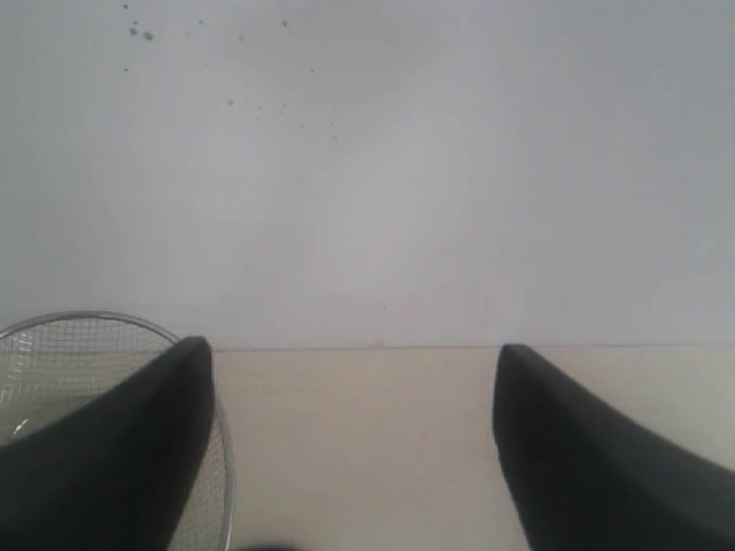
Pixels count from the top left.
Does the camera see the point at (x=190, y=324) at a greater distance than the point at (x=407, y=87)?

Yes

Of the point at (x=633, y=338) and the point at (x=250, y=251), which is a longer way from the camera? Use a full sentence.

In this photo, of the point at (x=633, y=338) and the point at (x=250, y=251), the more distant one is the point at (x=633, y=338).

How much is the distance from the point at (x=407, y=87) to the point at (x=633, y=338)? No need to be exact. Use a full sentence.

The Euclidean distance from the point at (x=407, y=87) to the point at (x=633, y=338) measures 0.53 m.

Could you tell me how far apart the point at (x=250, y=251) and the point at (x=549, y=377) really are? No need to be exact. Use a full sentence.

Going straight from the point at (x=250, y=251) to the point at (x=549, y=377) covers 0.46 m.

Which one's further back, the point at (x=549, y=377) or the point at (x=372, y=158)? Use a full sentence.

Of the point at (x=549, y=377) and the point at (x=372, y=158), the one with the larger depth is the point at (x=372, y=158).

